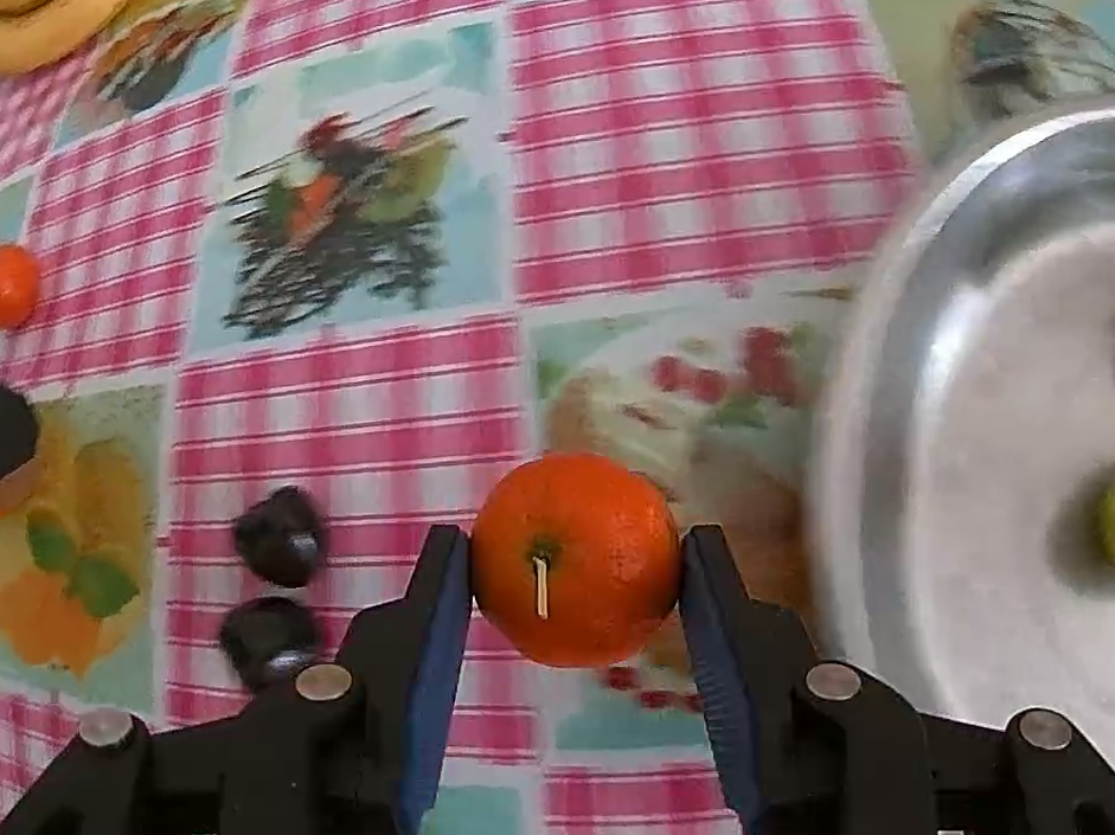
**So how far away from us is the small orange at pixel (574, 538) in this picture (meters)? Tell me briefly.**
Roughly 0.107 metres from the viewpoint.

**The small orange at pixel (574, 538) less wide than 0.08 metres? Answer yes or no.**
yes

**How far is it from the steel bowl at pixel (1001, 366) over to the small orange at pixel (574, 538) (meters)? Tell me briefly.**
0.129 metres or so.

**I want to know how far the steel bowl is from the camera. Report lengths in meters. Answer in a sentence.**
The camera is 0.166 metres from the steel bowl.

